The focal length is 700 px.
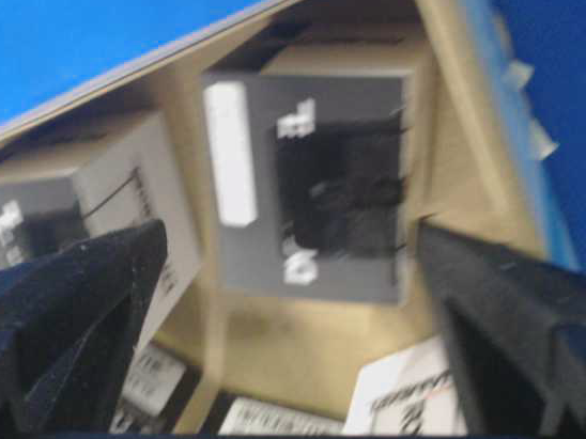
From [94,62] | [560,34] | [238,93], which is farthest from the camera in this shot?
[94,62]

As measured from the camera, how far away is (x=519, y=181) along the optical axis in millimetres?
131

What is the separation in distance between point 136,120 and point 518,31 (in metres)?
0.116

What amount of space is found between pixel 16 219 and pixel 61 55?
0.224ft

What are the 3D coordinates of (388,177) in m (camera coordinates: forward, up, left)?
(0.157, 0.009, -0.022)

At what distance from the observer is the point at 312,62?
0.158m

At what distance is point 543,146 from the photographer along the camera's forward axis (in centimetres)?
19.8

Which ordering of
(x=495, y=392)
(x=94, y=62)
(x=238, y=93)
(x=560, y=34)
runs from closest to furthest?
1. (x=495, y=392)
2. (x=238, y=93)
3. (x=560, y=34)
4. (x=94, y=62)

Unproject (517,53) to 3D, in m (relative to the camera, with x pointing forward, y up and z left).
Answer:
(0.193, 0.046, -0.062)

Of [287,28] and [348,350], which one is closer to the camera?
[287,28]

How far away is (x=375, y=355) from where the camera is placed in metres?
0.247

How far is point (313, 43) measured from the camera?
0.177 meters

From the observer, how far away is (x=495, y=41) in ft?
0.560

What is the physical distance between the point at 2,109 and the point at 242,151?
0.125m

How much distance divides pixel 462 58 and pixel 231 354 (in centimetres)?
17.0

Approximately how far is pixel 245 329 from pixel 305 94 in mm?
126

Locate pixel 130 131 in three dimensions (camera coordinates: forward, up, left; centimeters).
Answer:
(20.8, 2.7, 4.9)

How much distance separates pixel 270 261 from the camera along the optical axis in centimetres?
17.4

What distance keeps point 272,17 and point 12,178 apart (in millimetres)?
87

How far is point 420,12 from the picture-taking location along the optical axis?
0.628 feet

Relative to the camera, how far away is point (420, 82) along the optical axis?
0.538 feet

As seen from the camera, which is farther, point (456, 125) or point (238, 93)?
point (456, 125)
